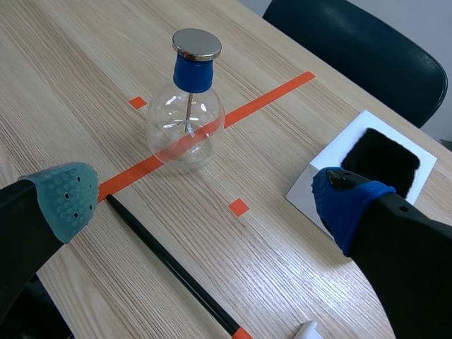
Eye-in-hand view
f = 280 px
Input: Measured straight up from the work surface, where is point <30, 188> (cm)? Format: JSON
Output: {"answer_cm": 22.1}
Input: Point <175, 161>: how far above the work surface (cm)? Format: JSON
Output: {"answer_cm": 2.4}
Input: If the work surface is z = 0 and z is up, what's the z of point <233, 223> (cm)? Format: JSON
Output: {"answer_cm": 0.0}
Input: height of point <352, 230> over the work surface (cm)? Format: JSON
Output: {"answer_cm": 22.6}
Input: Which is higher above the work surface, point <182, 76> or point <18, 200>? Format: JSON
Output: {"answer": "point <18, 200>"}
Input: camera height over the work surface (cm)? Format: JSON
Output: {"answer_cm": 30.4}
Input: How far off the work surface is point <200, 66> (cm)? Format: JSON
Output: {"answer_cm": 14.2}
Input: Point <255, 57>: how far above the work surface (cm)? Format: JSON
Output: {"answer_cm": 0.0}
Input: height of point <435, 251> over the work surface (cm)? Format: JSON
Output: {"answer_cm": 25.1}
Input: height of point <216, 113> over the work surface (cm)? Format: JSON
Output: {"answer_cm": 8.4}
